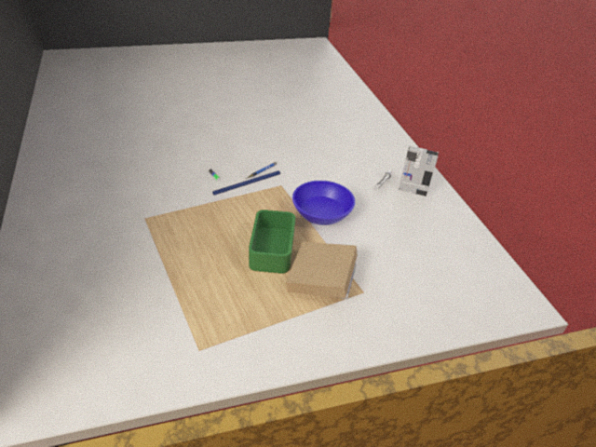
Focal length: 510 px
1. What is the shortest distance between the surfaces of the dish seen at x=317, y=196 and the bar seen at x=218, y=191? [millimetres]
108 millimeters
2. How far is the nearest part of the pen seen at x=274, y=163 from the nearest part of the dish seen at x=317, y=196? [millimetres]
139 millimeters
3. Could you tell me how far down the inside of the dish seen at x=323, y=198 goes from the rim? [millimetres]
31 millimeters
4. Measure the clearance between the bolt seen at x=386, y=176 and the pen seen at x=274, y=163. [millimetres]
253 millimeters
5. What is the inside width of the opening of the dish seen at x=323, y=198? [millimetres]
132 millimeters
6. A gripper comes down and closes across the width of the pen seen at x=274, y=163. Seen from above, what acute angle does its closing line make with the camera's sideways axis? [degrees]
41°
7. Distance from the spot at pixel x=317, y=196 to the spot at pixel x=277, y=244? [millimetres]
186 millimeters
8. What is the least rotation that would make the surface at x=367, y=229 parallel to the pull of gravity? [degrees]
90°
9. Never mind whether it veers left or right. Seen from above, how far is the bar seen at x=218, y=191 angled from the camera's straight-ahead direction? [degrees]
54°
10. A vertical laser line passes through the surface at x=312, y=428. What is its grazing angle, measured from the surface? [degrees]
0°
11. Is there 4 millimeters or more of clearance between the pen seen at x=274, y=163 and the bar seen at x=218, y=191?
yes
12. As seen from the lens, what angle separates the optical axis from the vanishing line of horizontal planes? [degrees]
40°
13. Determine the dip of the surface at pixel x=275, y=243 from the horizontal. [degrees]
0°
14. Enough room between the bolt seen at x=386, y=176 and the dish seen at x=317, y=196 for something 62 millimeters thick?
yes
